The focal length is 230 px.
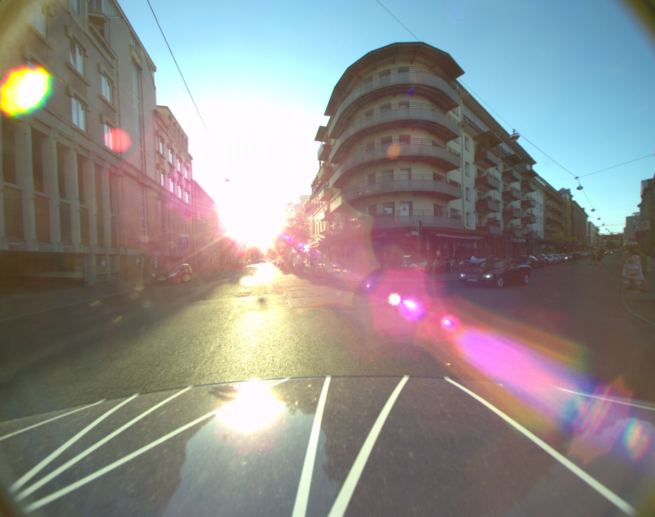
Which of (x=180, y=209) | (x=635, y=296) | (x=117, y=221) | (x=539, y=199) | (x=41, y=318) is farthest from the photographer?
(x=539, y=199)

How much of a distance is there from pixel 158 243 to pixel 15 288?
421 inches

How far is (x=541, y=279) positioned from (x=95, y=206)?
29602mm

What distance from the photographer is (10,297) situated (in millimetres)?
10807

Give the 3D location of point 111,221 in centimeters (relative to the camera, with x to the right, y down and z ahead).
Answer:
(-1537, -284, 1629)

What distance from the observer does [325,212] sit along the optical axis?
2892cm

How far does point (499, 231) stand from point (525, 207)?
63.7 ft

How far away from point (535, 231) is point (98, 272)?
64.7 m

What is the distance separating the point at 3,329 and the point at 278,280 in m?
12.7

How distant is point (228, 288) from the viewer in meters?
13.5

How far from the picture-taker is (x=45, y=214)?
11430 millimetres

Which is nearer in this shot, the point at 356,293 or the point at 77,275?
the point at 356,293

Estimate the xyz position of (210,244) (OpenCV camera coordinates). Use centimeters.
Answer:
(-2173, -298, 4239)

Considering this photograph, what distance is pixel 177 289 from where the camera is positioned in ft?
46.6

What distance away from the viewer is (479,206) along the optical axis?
2638cm

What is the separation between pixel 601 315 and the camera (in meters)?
6.63

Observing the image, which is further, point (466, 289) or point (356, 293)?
point (466, 289)

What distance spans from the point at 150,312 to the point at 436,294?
431 inches

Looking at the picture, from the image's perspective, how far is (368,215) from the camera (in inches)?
822

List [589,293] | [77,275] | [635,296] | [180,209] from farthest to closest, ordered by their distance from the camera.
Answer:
1. [180,209]
2. [77,275]
3. [589,293]
4. [635,296]

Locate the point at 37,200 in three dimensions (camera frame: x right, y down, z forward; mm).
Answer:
(-14009, -2895, 11054)

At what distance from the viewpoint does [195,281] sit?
20.0 meters
